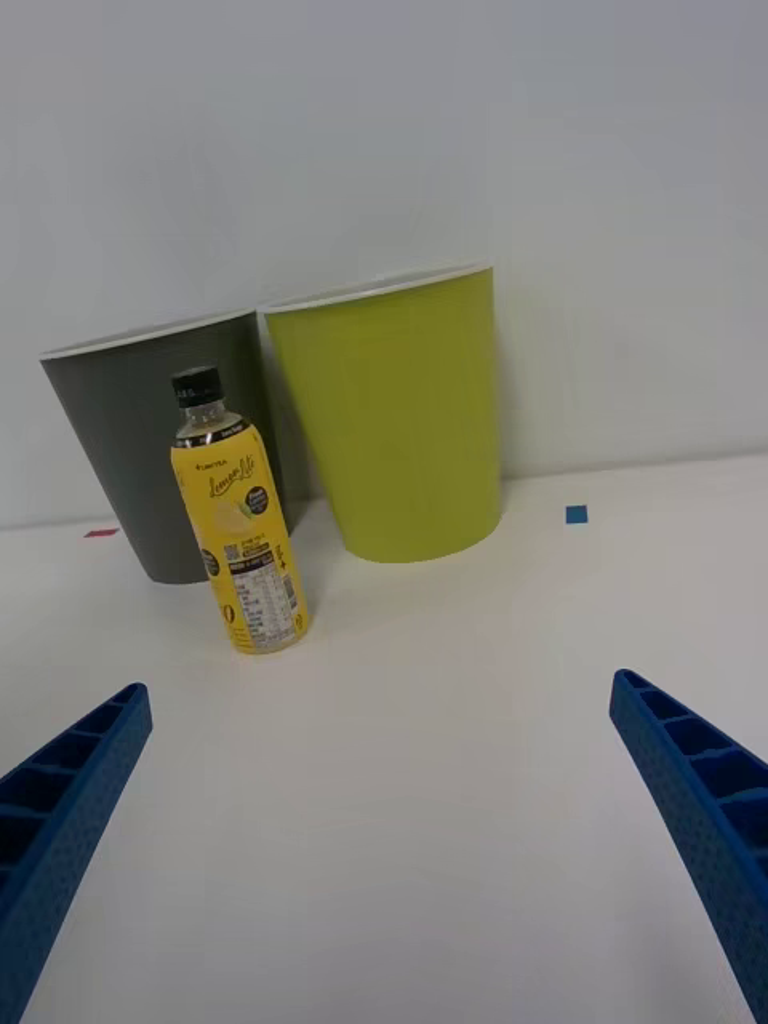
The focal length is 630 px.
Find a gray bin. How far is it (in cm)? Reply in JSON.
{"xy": [124, 407], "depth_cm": 51.0}
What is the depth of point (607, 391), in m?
0.639
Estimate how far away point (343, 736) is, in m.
0.373
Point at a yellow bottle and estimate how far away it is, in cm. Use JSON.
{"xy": [224, 477], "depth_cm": 41.0}
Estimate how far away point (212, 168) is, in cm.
61.0
